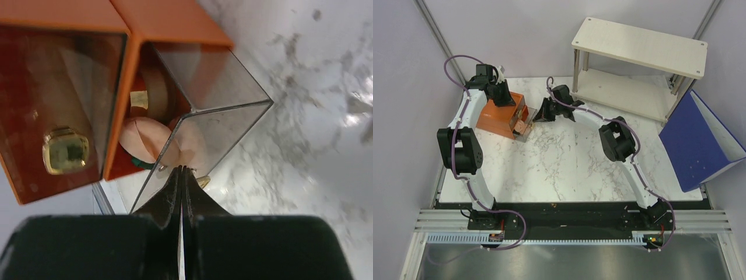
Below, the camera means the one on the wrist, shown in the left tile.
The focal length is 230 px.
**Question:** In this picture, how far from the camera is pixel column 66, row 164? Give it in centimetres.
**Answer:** 15.4 cm

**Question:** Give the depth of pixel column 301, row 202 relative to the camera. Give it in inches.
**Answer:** 5.6 in

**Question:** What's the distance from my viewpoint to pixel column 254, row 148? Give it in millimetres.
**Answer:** 164 mm

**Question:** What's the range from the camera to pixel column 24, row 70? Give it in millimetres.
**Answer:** 102 mm

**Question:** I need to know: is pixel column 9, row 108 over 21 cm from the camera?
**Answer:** No

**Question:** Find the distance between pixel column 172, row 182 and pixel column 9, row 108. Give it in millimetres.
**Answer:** 90 mm

